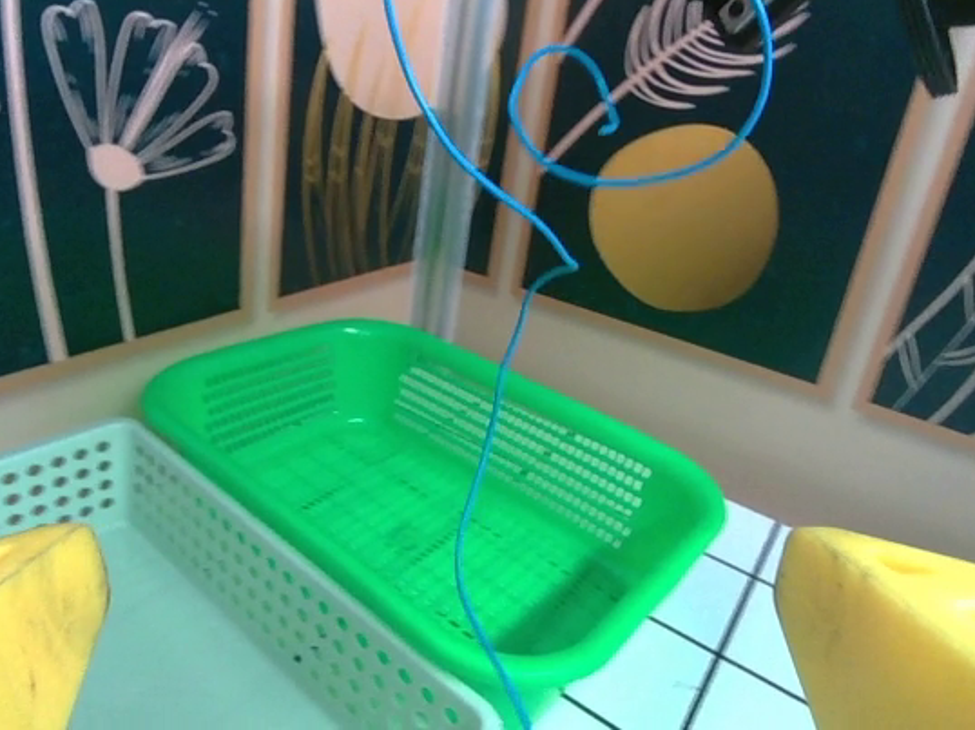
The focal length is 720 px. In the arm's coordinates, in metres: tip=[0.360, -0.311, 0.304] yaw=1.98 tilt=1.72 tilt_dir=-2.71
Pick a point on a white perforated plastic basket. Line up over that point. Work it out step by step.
White perforated plastic basket: pixel (227, 631)
Going straight down, the gripper lands: below the image
Error right in the image: about -0.099 m
Error up in the image: about 0.273 m
Image right, in the arm's axes = (cos(yaw), sin(yaw)) = (cos(1.98), sin(1.98)) = (-0.398, 0.917)
Image up, in the arm's axes = (-sin(yaw), cos(yaw)) = (-0.917, -0.398)
Move = error right * image right + error up * image up = -0.099 * (-0.398, 0.917) + 0.273 * (-0.917, -0.398) = (-0.211, -0.199) m
New position = tip + move = (0.360, -0.311) + (-0.211, -0.199) = (0.149, -0.510) m
Distance to move = sqrt((-0.211)^2 + (-0.199)^2) = 0.290 m
Already lined up (within 0.02 m)? 0.290 >= 0.02, so no
